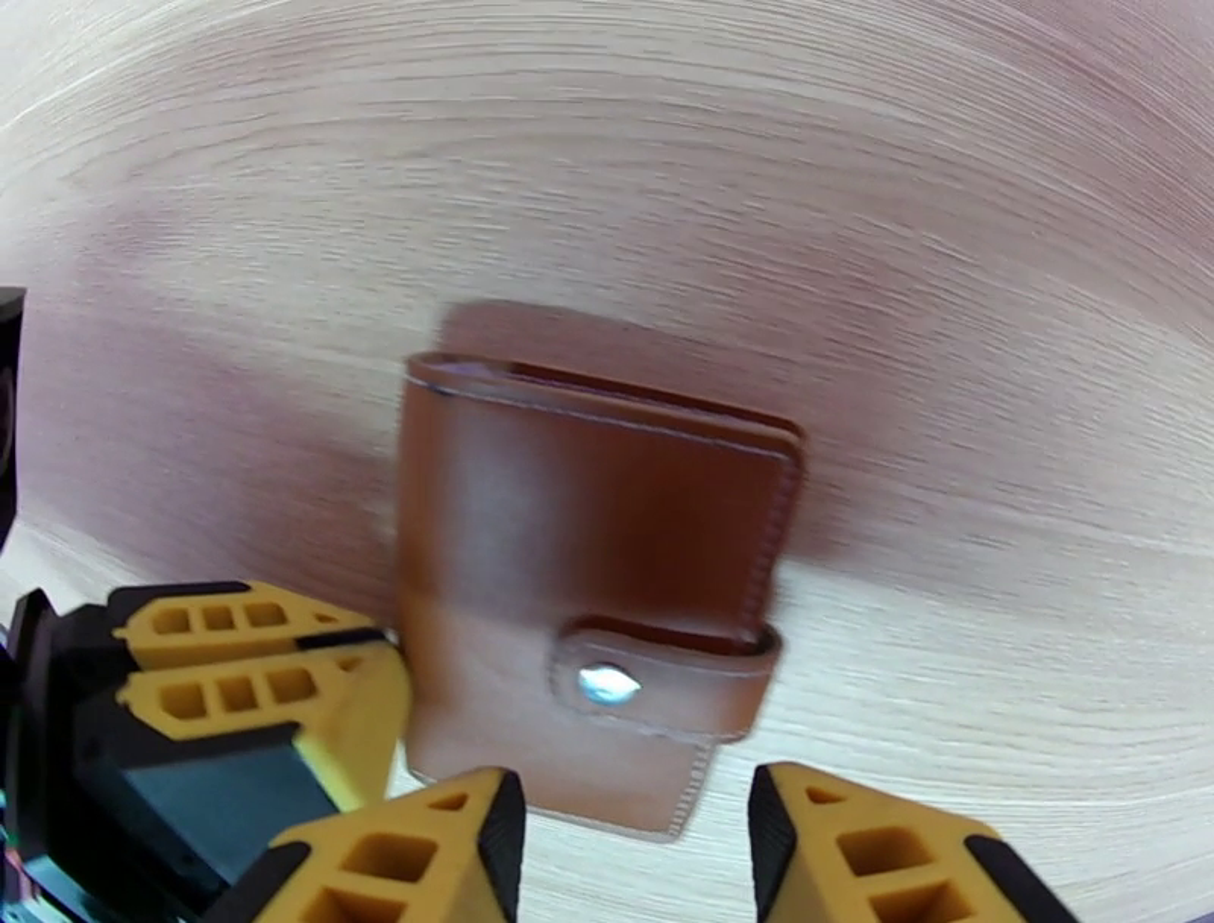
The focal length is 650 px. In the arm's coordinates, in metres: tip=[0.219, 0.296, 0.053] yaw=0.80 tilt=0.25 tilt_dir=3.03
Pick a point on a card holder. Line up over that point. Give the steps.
Card holder: at (592, 524)
Where the gripper would land: (665, 694)
Gap right in the image ≈ -0.013 m
Gap up in the image ≈ 0.033 m
Image right, in the arm's axes = (cos(yaw), sin(yaw)) = (cos(0.80), sin(0.80)) = (0.697, 0.717)
Image up, in the arm's axes = (-sin(yaw), cos(yaw)) = (-0.717, 0.697)
Move = gap right · image right + gap up · image up = -0.013 · (0.697, 0.717) + 0.033 · (-0.717, 0.697) = (-0.033, 0.014) m
Target = tip + move = (0.219, 0.296) + (-0.033, 0.014) = (0.186, 0.310) m
Distance to move = √((-0.033)² + 0.014²) = 0.036 m
Lined up before moving (within 0.02 m)? 0.036 ≥ 0.02, so no
